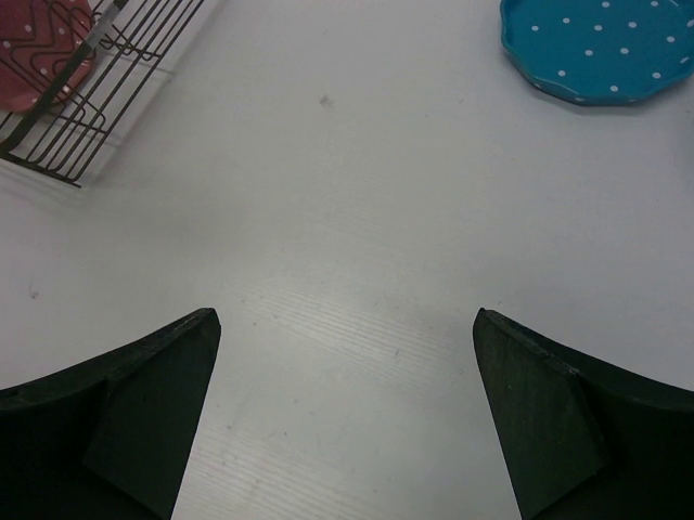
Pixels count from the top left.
Along the camera's viewing axis, the spot at (307, 198) is 41.4 centimeters out.
Comparing how far the spot at (566, 380) and the spot at (434, 36) are from the camera, the farther is the spot at (434, 36).
As the crow flies, the spot at (449, 244) to the spot at (307, 198) is 14.1 centimeters.
The distance between the lens and the spot at (629, 483) is 6.7 centimeters.
In this image, the depth of the spot at (449, 244) is roughly 38.1 centimeters.
